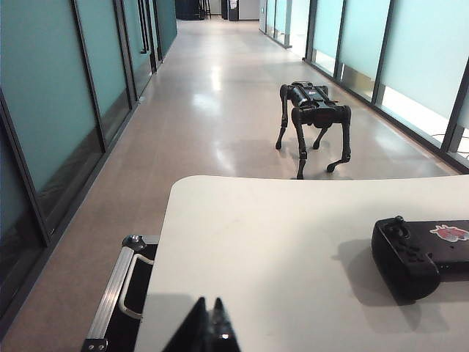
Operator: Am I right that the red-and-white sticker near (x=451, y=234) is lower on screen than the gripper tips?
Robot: no
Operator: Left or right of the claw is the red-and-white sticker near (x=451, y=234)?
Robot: right
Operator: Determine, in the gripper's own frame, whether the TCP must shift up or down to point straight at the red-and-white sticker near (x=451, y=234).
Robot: down
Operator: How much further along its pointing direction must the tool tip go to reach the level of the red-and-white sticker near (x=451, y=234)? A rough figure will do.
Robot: approximately 11 in
